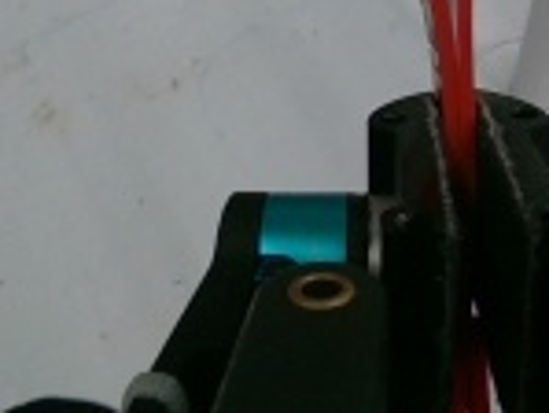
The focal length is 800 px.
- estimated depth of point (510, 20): 33.7 centimetres.
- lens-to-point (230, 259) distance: 8.8 centimetres.
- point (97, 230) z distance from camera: 31.4 centimetres.
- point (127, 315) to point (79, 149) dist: 7.6 centimetres.
